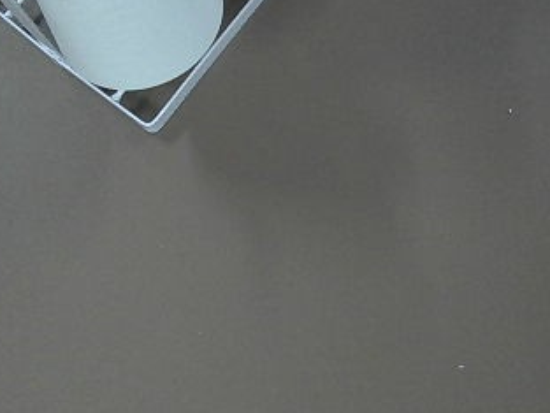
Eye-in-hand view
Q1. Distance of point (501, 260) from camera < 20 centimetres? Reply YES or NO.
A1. NO.

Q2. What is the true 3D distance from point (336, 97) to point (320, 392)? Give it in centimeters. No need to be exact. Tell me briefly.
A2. The distance of point (336, 97) from point (320, 392) is about 15 centimetres.

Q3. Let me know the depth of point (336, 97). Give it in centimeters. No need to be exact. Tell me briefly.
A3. The distance between the lens and point (336, 97) is 44 centimetres.

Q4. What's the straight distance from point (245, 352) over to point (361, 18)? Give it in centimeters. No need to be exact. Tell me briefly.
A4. Point (361, 18) lies at a distance from point (245, 352) of about 19 centimetres.

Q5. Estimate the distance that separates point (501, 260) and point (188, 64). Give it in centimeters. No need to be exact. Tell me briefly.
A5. Straight-line distance, point (501, 260) to point (188, 64): 19 centimetres.

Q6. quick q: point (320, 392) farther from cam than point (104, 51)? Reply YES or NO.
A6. YES.

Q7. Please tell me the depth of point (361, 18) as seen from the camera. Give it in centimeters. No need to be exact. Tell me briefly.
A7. The distance between the lens and point (361, 18) is 44 centimetres.

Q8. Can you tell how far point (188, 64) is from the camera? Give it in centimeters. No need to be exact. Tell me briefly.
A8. The distance between the lens and point (188, 64) is 35 centimetres.

